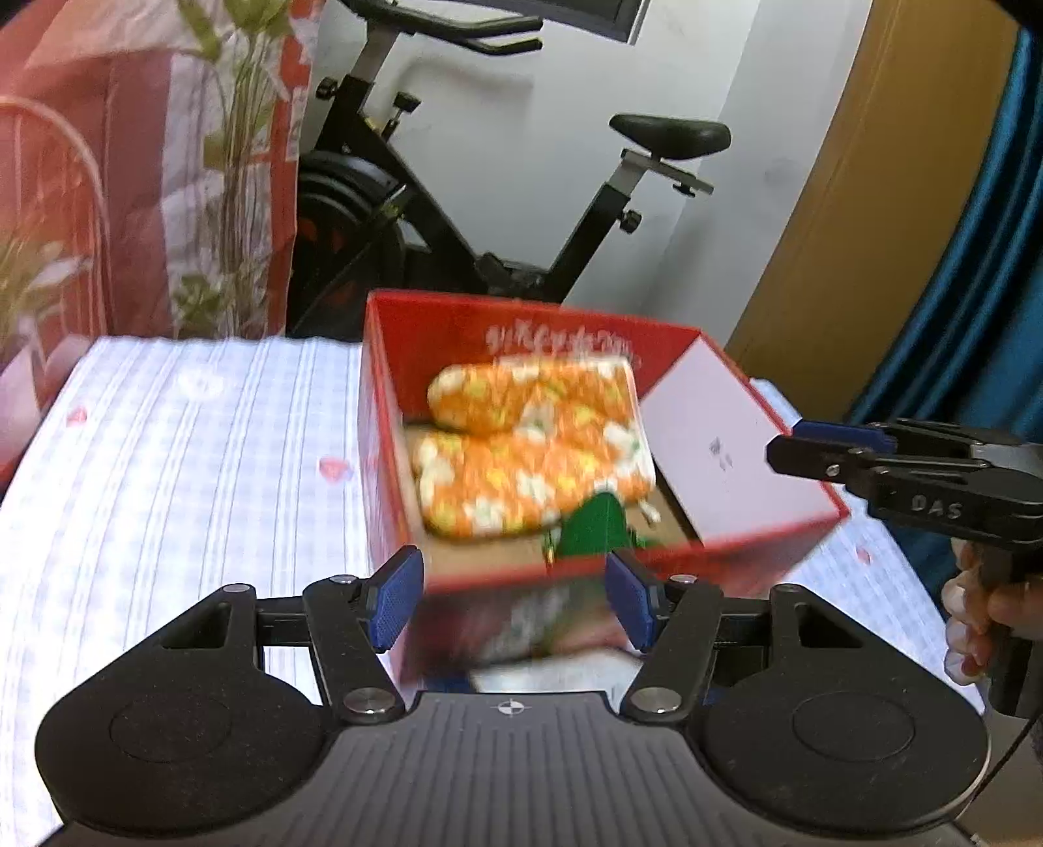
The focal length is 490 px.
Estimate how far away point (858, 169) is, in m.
0.52
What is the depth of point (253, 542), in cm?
29.9
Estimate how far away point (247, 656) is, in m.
0.07
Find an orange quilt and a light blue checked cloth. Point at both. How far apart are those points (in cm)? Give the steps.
Orange quilt: at (552, 433), depth ≈ 40.7 cm
Light blue checked cloth: at (182, 468), depth ≈ 32.0 cm
Difference across the image ≈ 29.5 cm
Depth difference = 40.7 - 32.0 = 8.7 cm
Straight-line distance = √(difference across the image² + depth difference²) = √(29.5² + 8.7²) = 30.8 cm
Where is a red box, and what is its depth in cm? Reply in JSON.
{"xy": [457, 616], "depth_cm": 20.0}
